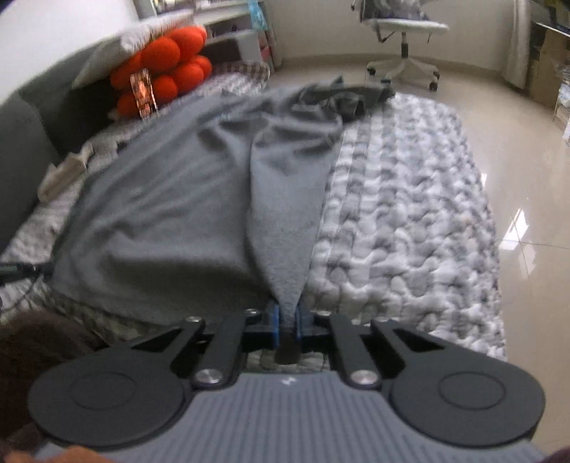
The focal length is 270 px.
Q1. Depth reading at the pale pillow at (128,49), in inches?
A1. roughly 21.4 in

Q2. How far is the orange ball cushion at (160,74) beyond the grey garment at (171,199) as seen from the camera, in inches?
A2. roughly 13.9 in

Q3. Range to the point at (471,285), in inches?
A3. roughly 7.2 in

Q4. Please determine how far apart the grey garment at (171,199) and the pale pillow at (128,49) are. (in inches)
A4. roughly 26.0 in

